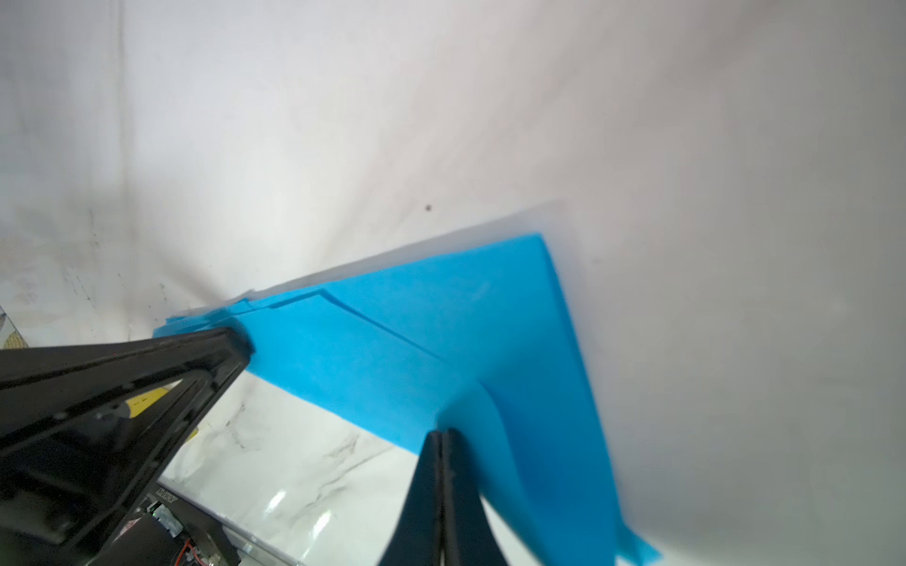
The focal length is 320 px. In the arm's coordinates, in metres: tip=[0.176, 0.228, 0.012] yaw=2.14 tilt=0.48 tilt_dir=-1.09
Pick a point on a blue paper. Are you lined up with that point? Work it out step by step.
Blue paper: at (439, 343)
Where the gripper would land: (444, 439)
Gap right in the picture ≈ -0.002 m
Gap up in the picture ≈ 0.034 m
Picture right, in the arm's axes = (cos(yaw), sin(yaw)) = (cos(2.14), sin(2.14)) = (-0.539, 0.842)
Picture up, in the arm's axes = (-sin(yaw), cos(yaw)) = (-0.842, -0.539)
Move = gap right × picture right + gap up × picture up = -0.002 × (-0.539, 0.842) + 0.034 × (-0.842, -0.539) = (-0.028, -0.020) m
New position = tip + move = (0.176, 0.228) + (-0.028, -0.020) = (0.148, 0.208) m
Length of the move = √((-0.028)² + (-0.020)²) = 0.034 m
Lined up (within 0.02 m)? 0.034 ≥ 0.02, so no
